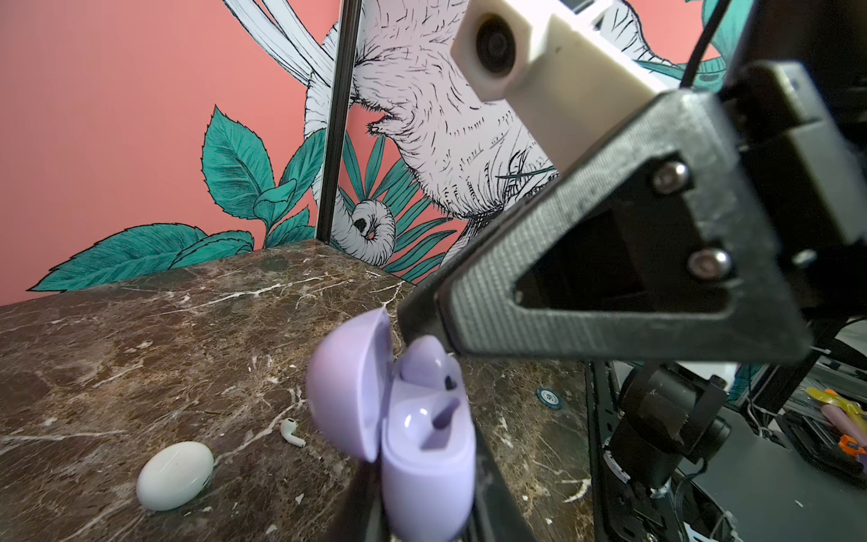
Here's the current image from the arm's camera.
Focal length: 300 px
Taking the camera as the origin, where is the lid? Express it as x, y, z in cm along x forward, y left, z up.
[6.7, 1.6, -2.0]
